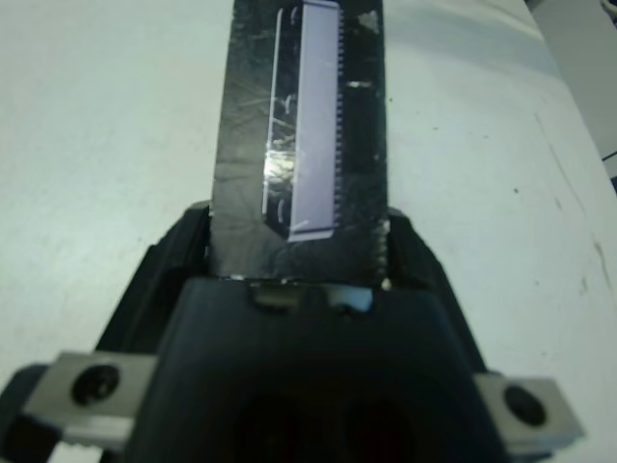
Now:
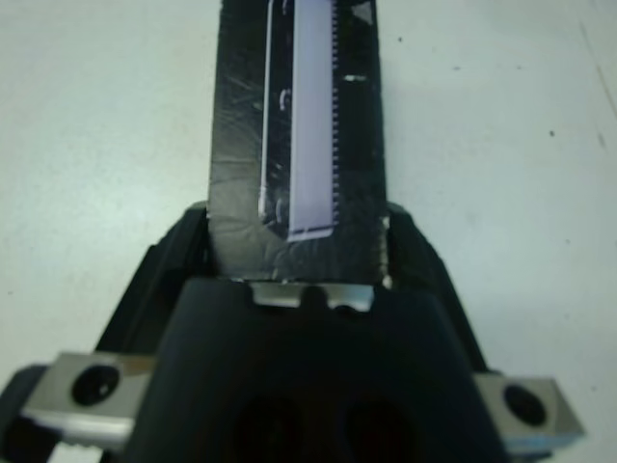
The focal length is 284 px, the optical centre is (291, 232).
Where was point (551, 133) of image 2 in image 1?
[516, 190]
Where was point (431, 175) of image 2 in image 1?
[415, 203]
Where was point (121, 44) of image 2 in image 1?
[164, 57]
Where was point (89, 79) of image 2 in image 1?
[129, 75]
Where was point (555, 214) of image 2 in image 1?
[523, 255]
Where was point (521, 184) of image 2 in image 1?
[491, 225]
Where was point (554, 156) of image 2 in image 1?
[518, 208]
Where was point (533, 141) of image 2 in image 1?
[500, 193]
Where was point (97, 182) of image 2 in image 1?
[115, 154]
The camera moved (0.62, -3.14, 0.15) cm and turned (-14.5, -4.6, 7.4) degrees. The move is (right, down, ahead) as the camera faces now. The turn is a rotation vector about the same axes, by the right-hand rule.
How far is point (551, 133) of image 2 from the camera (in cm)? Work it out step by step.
Match in image 1: (516, 190)
Lens distortion: small
With the camera's turn undone = (516, 190) rotated by (14.5, 4.6, -7.4) degrees = (566, 69)
Parallax in y = 69 - 133 = -64 px
Pixels from centre = 69 - 232 = -163 px
Depth = (focal length × move down - pixels from centre × move ahead) / parallax = (284 × (-3.14) - (-163) × 0.15) / (-64) = (-891.76 - (-24.45)) / (-64) = -867.31 / (-64) = 13.6 cm
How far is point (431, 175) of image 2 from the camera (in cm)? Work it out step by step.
Match in image 1: (415, 203)
Lens distortion: small
With the camera's turn undone = (415, 203) rotated by (14.5, 4.6, -7.4) degrees = (443, 104)
Parallax in y = 104 - 175 = -71 px
Pixels from centre = 104 - 232 = -128 px
Depth = (focal length × move down - pixels from centre × move ahead) / parallax = (284 × (-3.14) - (-128) × 0.15) / (-71) = (-891.76 - (-19.2)) / (-71) = -872.56 / (-71) = 12.3 cm
